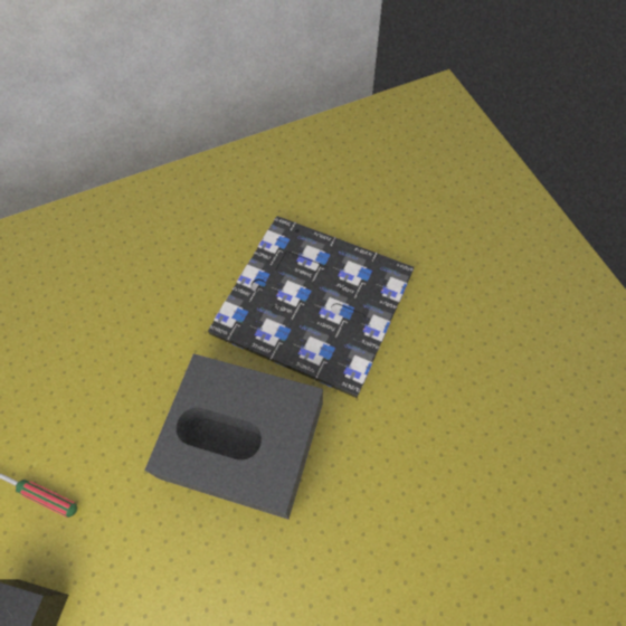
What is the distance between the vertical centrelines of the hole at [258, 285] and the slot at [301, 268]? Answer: 5.5 centimeters
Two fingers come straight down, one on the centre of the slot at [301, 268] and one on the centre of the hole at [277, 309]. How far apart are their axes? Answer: 6.1 centimeters
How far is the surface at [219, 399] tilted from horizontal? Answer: 0°
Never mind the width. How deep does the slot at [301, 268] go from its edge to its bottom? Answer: 0.3 centimeters
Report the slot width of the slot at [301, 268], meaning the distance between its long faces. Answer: 3.1 centimeters
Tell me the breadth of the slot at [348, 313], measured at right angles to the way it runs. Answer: 1.4 centimeters
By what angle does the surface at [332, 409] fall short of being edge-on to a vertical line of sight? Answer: 90°
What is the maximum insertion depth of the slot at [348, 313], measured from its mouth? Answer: 0.4 centimeters
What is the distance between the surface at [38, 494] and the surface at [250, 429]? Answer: 21.4 centimeters
